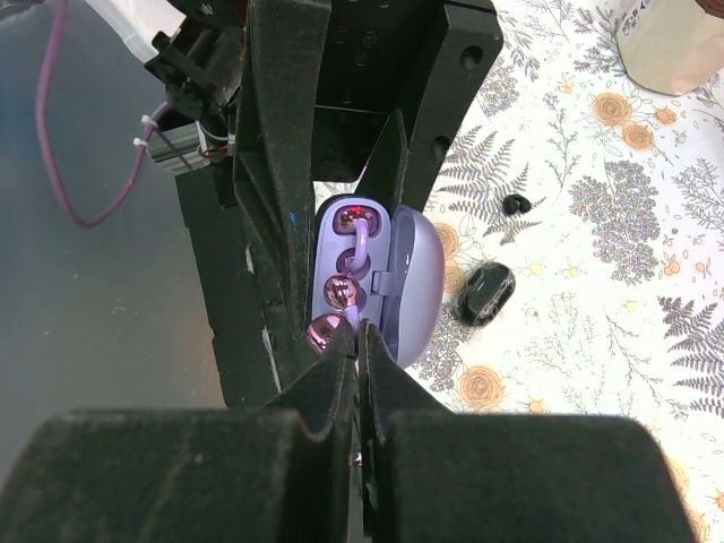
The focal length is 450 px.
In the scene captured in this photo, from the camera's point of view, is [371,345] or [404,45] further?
[404,45]

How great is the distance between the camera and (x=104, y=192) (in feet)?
1.62

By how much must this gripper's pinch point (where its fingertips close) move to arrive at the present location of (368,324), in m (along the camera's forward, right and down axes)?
(-0.008, 0.003, -0.004)

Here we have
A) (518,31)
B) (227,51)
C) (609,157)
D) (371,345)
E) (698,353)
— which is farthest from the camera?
(518,31)

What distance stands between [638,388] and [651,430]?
37 millimetres

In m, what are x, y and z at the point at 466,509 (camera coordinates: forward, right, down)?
(0.029, 0.007, 0.015)

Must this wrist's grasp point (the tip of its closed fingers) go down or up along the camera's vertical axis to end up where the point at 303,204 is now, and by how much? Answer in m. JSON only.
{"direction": "up", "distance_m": 0.045}

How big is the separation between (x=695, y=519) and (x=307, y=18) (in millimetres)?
484

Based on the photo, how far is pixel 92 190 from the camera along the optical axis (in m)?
0.50

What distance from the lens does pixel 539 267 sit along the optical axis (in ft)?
1.44

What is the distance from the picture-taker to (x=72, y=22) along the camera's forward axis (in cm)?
55.5

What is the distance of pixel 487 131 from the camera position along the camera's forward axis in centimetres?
47.6

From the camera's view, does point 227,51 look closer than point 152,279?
Yes

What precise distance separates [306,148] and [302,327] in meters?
0.07

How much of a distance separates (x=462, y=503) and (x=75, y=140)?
2.026 ft

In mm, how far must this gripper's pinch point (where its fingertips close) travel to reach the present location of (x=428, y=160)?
70

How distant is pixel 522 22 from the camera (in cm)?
50.4

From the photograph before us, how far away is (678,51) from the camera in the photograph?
1.372ft

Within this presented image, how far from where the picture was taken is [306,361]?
1.428ft

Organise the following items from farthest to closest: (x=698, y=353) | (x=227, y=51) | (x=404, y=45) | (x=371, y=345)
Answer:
(x=698, y=353)
(x=227, y=51)
(x=404, y=45)
(x=371, y=345)

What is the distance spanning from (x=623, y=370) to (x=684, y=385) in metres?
0.05

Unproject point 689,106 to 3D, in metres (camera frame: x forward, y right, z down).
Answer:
(0.465, 0.346, -0.180)

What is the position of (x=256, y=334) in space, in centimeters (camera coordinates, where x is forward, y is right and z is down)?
(44.4, -10.6, 5.8)

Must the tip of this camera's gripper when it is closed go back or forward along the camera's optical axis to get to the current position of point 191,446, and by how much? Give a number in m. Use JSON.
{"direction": "back", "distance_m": 0.117}

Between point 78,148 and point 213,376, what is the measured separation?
315mm

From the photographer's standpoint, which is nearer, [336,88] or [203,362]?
[336,88]

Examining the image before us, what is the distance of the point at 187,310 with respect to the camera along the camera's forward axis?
1.494 ft
